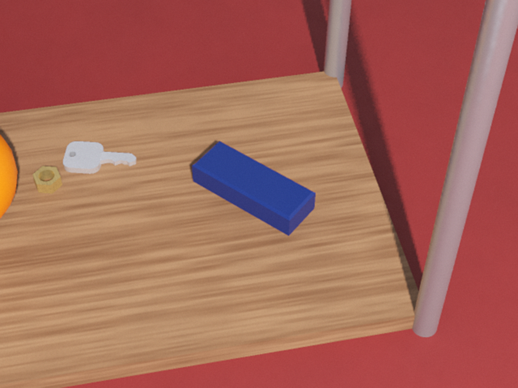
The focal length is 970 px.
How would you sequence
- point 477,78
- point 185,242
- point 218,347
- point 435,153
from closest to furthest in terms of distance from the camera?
point 477,78 → point 218,347 → point 185,242 → point 435,153

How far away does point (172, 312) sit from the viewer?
17.87 inches

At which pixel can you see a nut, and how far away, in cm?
[47, 175], 50.7 cm

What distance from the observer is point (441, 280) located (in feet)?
1.394

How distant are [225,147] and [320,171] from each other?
2.06 inches

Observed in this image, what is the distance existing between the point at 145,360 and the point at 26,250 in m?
0.089

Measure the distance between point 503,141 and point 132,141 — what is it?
208 millimetres

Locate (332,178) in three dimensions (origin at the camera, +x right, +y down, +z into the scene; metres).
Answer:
(0.039, -0.008, 0.512)

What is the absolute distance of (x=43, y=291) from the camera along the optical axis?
0.461 metres

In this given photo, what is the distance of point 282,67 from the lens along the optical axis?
1.923 feet

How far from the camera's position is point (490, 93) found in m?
0.342

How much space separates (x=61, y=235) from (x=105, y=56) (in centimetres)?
15.0

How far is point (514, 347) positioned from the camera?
45.5 centimetres

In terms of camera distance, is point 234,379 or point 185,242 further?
point 185,242

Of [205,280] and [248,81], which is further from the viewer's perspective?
[248,81]

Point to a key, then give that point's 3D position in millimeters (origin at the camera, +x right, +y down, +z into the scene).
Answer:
(92, 158), at (-88, -19, 514)

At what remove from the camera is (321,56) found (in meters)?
0.593

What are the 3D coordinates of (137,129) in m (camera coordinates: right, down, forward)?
(-0.067, -0.036, 0.534)

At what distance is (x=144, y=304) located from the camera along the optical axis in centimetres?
45.7
